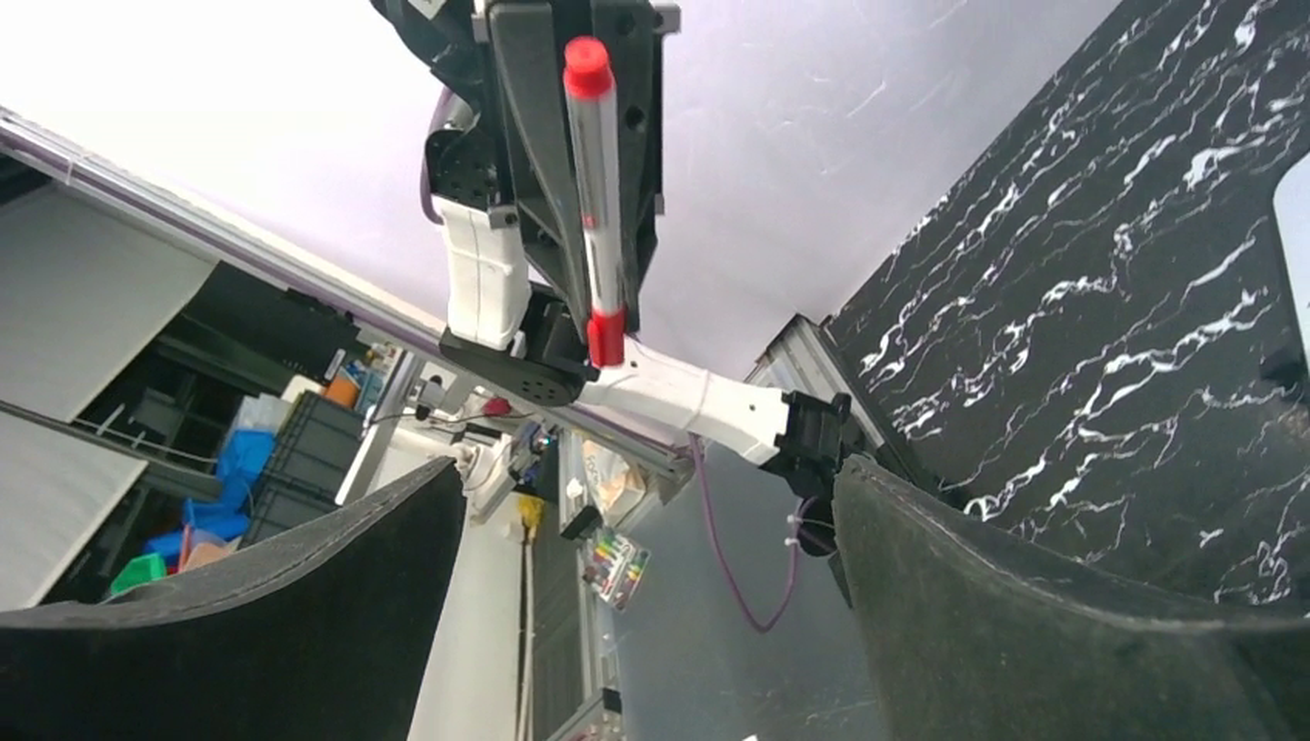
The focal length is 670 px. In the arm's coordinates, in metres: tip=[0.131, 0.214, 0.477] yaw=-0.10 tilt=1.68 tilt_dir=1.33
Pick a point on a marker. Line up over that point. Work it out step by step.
Marker: at (589, 76)
Spot straight below the gripper: below the picture
Offset right in the picture ≈ 0.050 m
Offset up in the picture ≈ 0.044 m
Picture right, in the arm's axes = (cos(yaw), sin(yaw)) = (cos(-0.10), sin(-0.10)) = (0.995, -0.100)
Picture up, in the arm's axes = (-sin(yaw), cos(yaw)) = (0.100, 0.995)
Move = offset right · picture right + offset up · picture up = 0.050 · (0.995, -0.100) + 0.044 · (0.100, 0.995) = (0.054, 0.039) m
New position = tip + move = (0.131, 0.214) + (0.054, 0.039) = (0.185, 0.253) m
Distance to move = √(0.054² + 0.039²) = 0.067 m
Lined up to begin with (within 0.02 m)? 0.067 ≥ 0.02, so no
